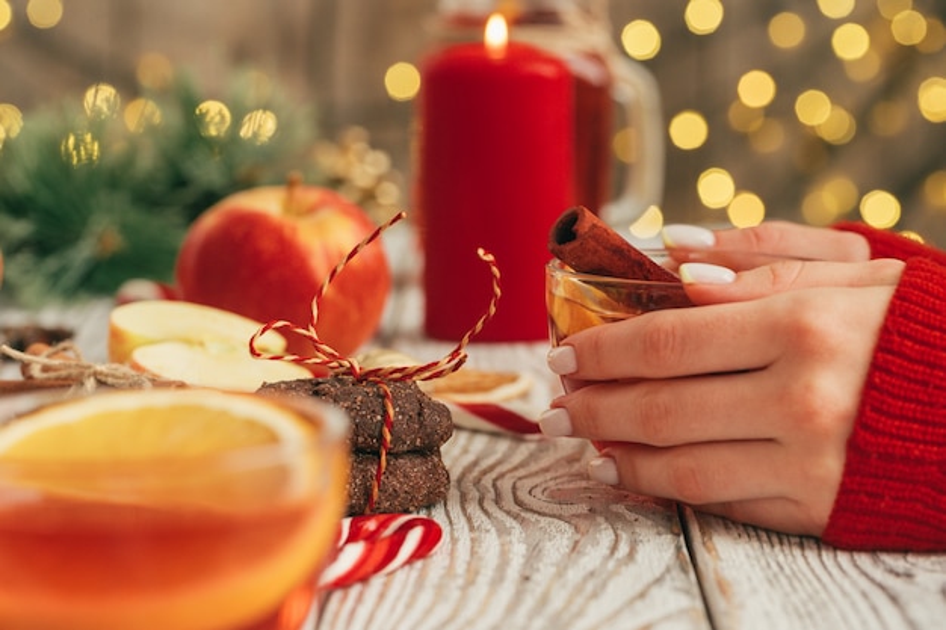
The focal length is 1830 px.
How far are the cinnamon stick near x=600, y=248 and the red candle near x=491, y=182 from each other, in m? 0.283
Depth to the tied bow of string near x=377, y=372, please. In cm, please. 52.6
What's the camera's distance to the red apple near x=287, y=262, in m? 0.736
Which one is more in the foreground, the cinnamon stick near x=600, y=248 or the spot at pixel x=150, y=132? cinnamon stick near x=600, y=248
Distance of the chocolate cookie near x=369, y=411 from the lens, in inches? 20.1
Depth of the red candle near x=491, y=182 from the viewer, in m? 0.805
